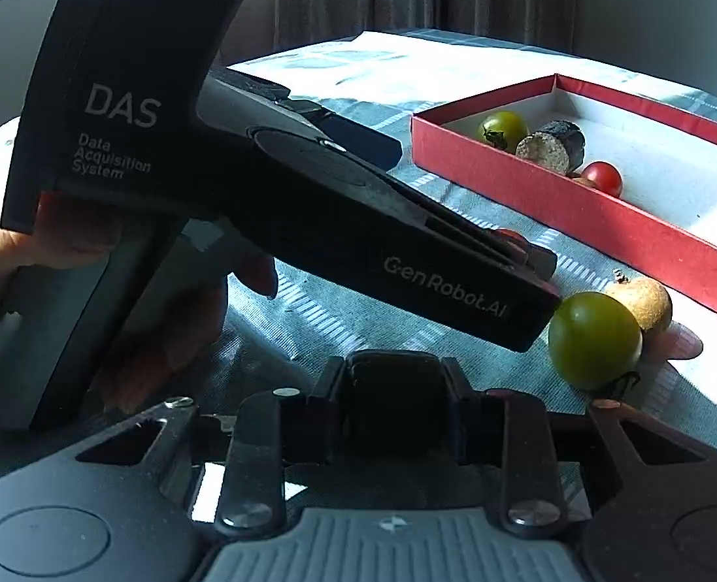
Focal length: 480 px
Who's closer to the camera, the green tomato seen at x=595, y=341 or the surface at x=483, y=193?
The green tomato seen at x=595, y=341, by the look of it.
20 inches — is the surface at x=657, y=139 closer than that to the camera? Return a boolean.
true
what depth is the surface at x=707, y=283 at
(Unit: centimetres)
18.0 centimetres, roughly.
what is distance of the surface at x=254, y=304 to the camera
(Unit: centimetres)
The depth is 20.9 centimetres.
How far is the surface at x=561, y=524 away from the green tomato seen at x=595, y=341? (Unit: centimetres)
I get 11.2 centimetres.
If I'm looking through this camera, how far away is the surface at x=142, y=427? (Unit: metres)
I'd say 0.081 metres.
